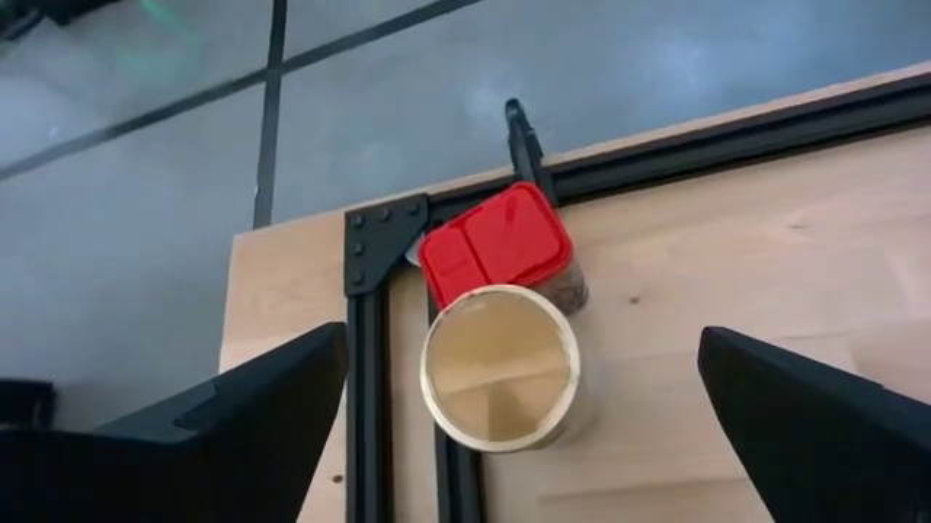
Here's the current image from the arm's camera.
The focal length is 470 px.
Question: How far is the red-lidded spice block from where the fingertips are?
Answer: 4in

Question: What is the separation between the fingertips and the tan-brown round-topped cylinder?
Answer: 2in

